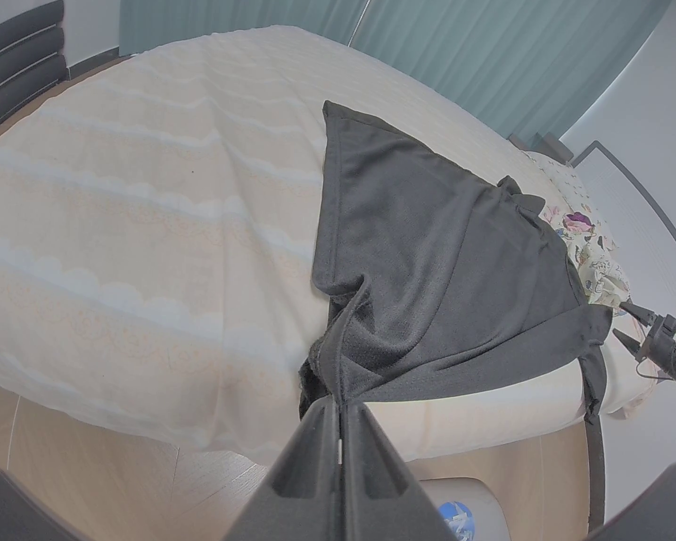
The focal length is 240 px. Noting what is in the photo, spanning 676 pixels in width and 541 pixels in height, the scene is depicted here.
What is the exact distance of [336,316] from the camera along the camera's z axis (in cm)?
14.9

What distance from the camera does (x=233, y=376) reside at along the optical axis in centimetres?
11.5

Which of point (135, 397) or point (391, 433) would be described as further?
point (391, 433)

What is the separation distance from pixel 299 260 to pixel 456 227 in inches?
7.54

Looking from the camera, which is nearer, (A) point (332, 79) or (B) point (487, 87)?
(A) point (332, 79)

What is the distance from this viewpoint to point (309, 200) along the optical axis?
0.653 ft

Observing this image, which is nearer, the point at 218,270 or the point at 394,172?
the point at 218,270

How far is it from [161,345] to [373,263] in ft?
0.490

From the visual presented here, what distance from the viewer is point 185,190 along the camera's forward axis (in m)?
0.158

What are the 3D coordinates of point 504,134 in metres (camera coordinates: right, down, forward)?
(1.254, -1.039, 1.492)

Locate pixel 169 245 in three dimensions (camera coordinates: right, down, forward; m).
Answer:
(-0.104, -0.016, 0.132)

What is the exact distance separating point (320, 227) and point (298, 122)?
0.567 feet

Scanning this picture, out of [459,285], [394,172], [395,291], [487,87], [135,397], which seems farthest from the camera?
[487,87]

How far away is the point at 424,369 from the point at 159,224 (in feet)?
0.662

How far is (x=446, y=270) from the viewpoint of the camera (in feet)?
0.698

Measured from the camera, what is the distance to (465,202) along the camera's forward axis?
306 millimetres

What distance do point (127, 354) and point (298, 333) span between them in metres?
0.095

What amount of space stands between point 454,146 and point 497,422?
0.542 m

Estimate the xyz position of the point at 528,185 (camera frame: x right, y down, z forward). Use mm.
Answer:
(659, -300, 694)

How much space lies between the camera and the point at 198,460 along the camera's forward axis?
0.353 m

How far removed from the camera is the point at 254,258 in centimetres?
14.9

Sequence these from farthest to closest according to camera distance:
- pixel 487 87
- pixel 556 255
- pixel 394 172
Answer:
pixel 487 87 > pixel 556 255 > pixel 394 172

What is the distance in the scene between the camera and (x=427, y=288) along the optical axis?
19.2 centimetres
